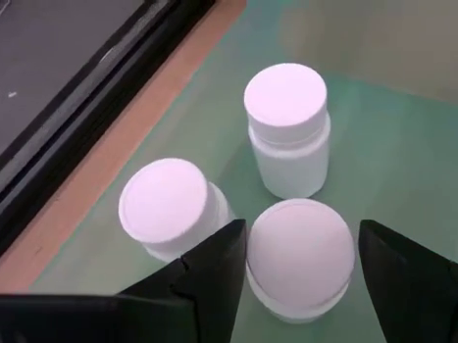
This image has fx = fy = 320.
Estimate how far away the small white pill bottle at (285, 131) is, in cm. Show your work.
True size ≈ 3.9 cm
Edge pixels: (249, 136), (330, 126)
Apparent size = √((330 - 249)² + (136 - 126)²) = 82 px
Depth = focal length × true size / apparent size = 320 × 3.9 / 82 = 15.2 cm
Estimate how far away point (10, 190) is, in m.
0.202
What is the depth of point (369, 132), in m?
0.206
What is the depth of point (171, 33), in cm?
26.2
